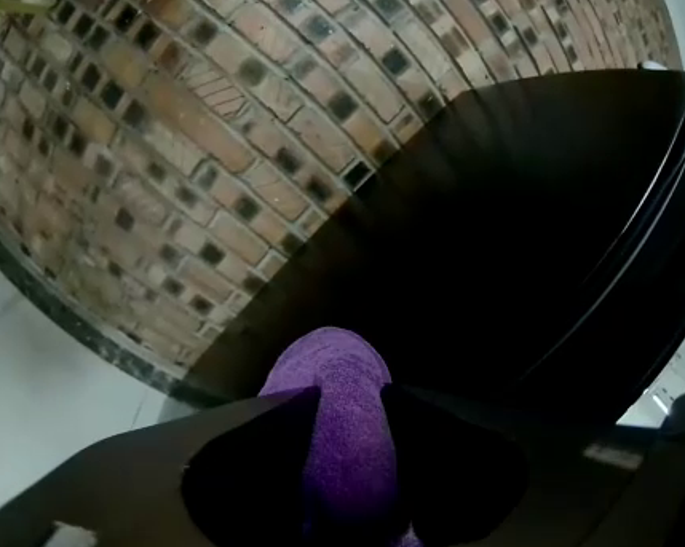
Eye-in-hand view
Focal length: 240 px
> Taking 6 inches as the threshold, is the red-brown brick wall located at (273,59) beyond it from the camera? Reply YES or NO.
YES.
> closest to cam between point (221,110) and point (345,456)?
point (345,456)
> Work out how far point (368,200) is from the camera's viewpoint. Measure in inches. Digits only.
14.0
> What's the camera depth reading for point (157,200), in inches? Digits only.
14.5
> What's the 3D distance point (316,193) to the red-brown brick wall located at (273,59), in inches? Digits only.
9.3
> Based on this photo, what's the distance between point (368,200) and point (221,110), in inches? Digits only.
11.1
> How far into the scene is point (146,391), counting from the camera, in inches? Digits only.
21.5
